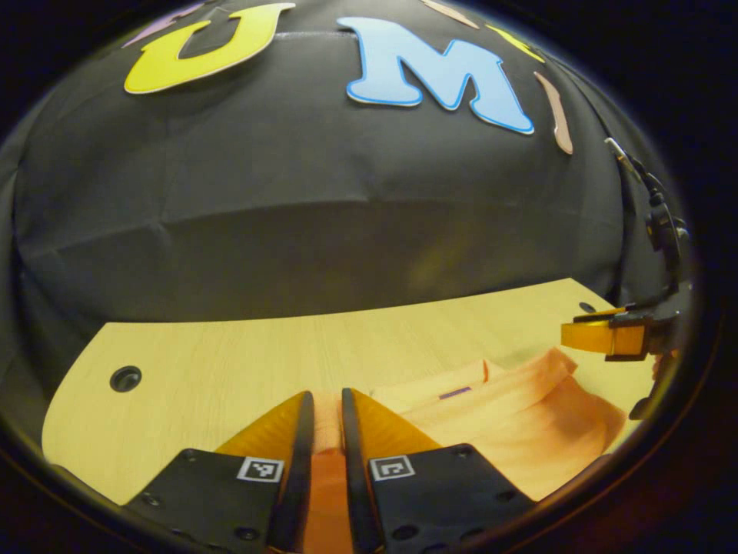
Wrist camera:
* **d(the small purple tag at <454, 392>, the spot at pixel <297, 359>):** 18 centimeters
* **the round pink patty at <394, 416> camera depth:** not in view
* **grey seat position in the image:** not in frame
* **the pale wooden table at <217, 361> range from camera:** 24 centimeters
